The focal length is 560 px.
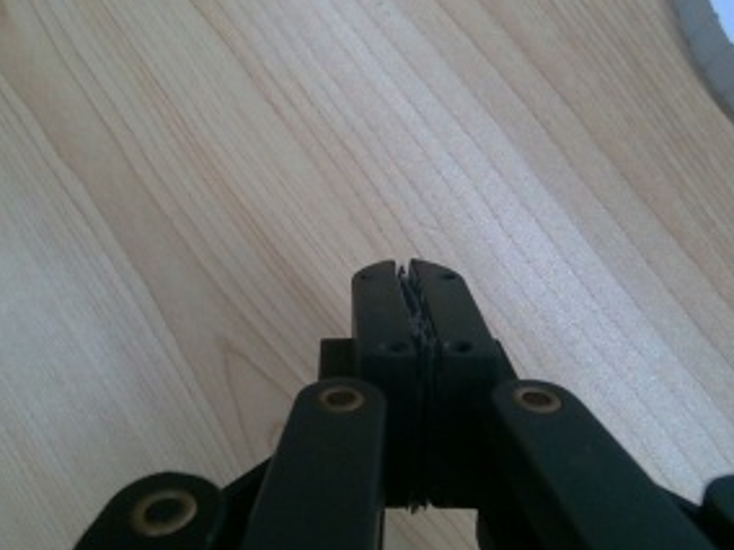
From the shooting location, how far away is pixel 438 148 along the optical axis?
178mm

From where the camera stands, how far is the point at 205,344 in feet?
0.58

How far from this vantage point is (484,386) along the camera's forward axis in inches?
3.21

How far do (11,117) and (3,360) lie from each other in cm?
8.2

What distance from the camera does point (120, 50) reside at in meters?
0.19

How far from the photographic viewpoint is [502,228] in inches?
6.88

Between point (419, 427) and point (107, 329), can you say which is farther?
point (107, 329)

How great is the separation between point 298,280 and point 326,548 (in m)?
0.13

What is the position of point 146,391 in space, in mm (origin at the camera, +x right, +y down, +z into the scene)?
(-70, 37, 177)

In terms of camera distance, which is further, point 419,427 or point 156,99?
point 156,99

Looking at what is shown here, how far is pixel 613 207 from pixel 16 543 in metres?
0.21

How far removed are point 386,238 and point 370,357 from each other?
0.322 feet

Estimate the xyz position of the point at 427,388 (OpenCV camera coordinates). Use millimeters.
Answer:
(9, 17, 83)

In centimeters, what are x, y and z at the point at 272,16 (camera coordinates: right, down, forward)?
(-3.1, -8.6, 18.6)

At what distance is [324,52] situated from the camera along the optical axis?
7.22 inches

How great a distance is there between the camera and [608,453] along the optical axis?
0.202ft

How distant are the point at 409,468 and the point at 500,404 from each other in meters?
0.02

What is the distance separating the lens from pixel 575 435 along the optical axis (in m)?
0.07

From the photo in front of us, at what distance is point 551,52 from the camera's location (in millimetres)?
179
